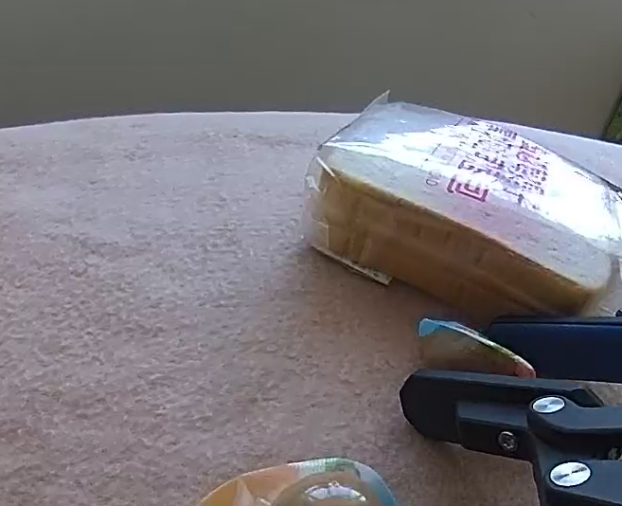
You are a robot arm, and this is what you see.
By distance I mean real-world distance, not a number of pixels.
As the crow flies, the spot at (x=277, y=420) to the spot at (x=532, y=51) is 0.794 metres.
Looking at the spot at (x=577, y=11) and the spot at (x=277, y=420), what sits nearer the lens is the spot at (x=277, y=420).
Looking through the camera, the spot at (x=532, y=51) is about 0.778 metres away.
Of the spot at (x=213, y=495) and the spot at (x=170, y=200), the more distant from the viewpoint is the spot at (x=170, y=200).
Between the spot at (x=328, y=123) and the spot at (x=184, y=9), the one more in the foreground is the spot at (x=328, y=123).
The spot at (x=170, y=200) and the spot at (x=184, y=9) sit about 0.475 metres from each other.
